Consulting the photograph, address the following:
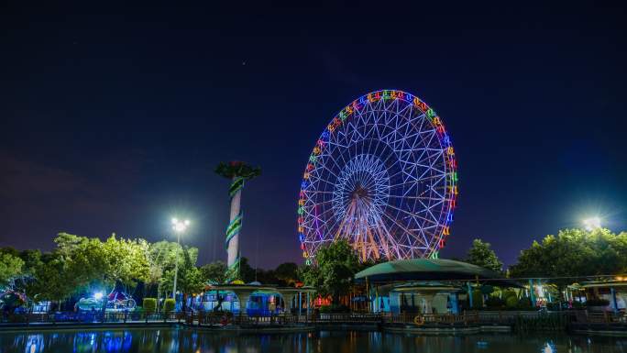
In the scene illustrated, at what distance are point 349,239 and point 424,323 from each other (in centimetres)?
1677

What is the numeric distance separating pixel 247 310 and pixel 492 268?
1475 inches

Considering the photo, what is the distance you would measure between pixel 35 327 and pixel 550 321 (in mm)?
35224

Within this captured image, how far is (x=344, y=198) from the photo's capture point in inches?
1853

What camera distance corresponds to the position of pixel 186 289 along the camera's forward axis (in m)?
57.3

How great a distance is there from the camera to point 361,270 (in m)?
44.6

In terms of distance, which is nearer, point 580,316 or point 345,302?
point 580,316

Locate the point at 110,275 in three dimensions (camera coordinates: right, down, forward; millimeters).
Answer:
(-18893, 9212, 41000)

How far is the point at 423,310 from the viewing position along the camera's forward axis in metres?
37.1

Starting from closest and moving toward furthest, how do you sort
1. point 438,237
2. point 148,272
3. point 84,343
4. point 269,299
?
point 84,343, point 438,237, point 148,272, point 269,299

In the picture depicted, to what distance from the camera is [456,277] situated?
42.0 meters

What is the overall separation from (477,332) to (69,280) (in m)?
33.4

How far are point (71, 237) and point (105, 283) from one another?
14.1 m

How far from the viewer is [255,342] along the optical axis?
23.5m

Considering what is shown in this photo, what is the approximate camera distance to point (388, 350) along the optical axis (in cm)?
1955

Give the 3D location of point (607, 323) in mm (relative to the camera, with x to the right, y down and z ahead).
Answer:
(18513, 9242, 27766)

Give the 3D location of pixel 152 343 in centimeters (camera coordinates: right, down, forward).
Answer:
(-833, 864, 2283)

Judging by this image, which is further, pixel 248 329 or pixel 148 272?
pixel 148 272

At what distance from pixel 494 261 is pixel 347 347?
44.9 m

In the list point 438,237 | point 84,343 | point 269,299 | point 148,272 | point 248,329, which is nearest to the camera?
point 84,343

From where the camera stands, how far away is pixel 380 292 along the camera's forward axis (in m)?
40.4

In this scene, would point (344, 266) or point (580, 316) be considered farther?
point (344, 266)

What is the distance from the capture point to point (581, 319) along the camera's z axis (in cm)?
2956
